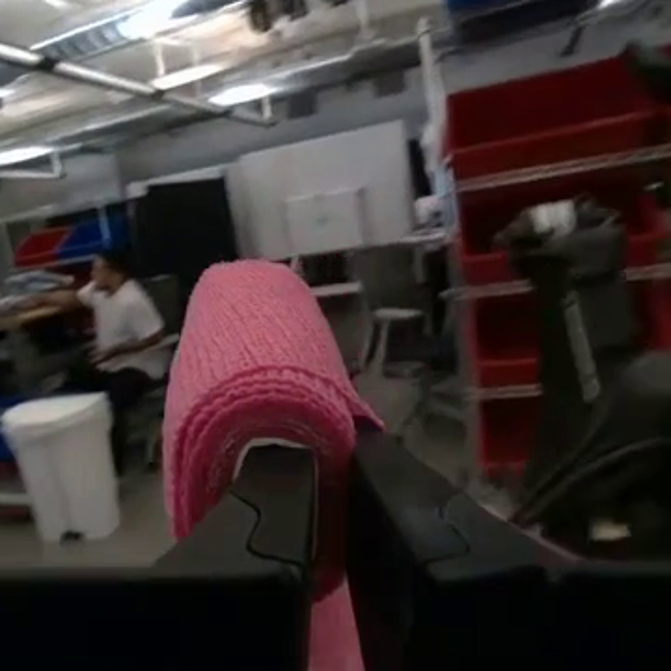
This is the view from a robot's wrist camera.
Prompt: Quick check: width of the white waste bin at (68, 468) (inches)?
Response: Roughly 14.9in

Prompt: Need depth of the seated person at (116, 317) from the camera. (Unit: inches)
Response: Roughly 117.3in

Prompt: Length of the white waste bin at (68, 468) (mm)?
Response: Roughly 614mm

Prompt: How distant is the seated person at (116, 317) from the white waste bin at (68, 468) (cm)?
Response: Roughly 78.7cm

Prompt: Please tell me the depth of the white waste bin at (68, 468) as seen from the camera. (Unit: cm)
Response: Roughly 255.9cm

